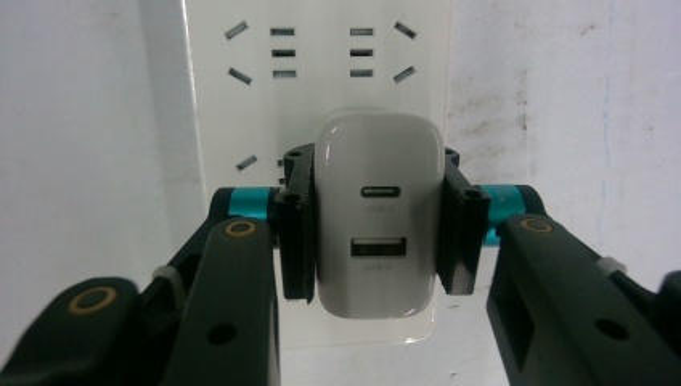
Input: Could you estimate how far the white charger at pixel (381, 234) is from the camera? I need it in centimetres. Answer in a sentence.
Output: The camera is 8.9 cm from the white charger at pixel (381, 234).
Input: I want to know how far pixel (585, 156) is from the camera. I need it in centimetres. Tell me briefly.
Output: About 16.1 cm from the camera.
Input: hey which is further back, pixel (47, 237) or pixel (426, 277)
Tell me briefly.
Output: Probably pixel (47, 237).
